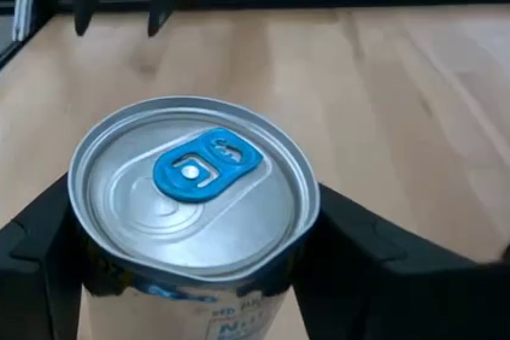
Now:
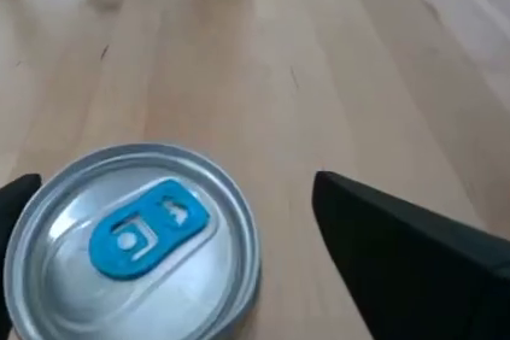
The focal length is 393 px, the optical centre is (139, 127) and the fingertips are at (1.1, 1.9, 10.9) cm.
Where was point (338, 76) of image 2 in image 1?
[338, 152]
